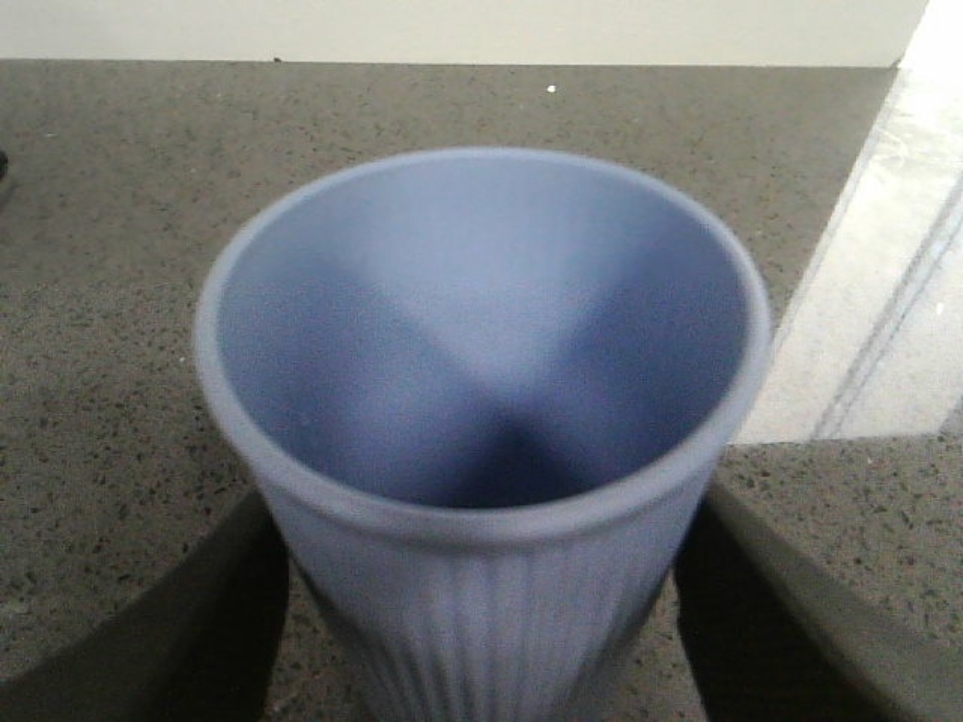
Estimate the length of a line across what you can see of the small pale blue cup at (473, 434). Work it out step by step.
Real size ≈ 6.6 cm
Opposite edges: (224, 434), (733, 434)
Apparent size = 733 - 224 = 509 px
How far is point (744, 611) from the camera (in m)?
0.09
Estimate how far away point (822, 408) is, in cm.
25.1
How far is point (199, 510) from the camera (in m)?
0.20
